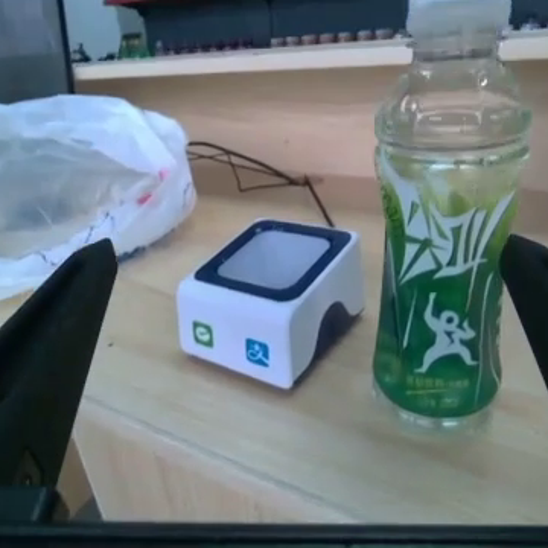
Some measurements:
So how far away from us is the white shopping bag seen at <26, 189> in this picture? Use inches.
That's 26 in.
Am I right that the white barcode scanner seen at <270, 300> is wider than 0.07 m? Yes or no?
yes
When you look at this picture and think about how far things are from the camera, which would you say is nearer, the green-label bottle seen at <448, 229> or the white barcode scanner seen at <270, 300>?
It's the green-label bottle.
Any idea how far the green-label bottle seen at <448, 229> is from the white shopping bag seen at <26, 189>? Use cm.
It's about 62 cm.
